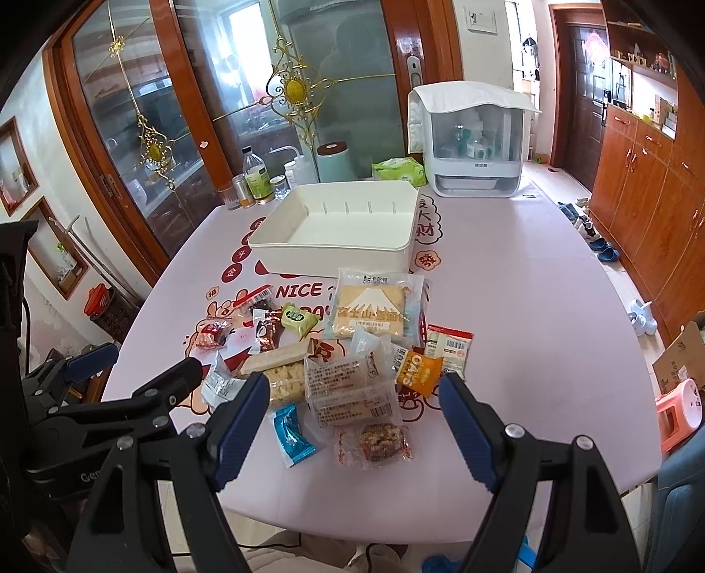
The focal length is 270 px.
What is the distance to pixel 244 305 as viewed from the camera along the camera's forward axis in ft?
1.61

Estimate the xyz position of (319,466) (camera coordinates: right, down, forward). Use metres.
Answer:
(-0.043, 0.207, 0.295)

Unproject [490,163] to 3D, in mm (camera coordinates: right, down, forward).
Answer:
(327, -333, 518)

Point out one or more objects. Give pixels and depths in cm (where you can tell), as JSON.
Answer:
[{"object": "pink stool", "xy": [681, 408]}, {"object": "blue candy", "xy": [292, 434], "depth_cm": 30.7}, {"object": "Mount Fuji bread pack", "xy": [371, 311], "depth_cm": 40.6}, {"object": "orange packet", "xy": [417, 368], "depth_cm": 30.5}, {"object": "empty white bin", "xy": [339, 234], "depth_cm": 59.9}, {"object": "nut bar", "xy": [381, 441], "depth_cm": 27.9}]

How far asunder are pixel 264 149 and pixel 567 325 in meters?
0.94

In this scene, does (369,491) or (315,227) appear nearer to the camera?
(369,491)

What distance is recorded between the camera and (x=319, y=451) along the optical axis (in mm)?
309

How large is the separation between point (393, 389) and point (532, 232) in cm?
48.8

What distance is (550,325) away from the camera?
352mm

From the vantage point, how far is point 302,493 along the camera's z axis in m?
0.27

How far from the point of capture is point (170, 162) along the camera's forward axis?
0.79 metres

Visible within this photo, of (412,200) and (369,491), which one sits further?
(412,200)

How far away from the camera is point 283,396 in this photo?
33.9 centimetres

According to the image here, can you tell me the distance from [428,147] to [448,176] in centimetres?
8.7

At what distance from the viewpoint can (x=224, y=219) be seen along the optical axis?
0.80 m

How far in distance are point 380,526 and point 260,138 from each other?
0.99 m

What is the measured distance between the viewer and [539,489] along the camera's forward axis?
0.697 ft

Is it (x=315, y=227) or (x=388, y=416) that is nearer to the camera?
(x=388, y=416)
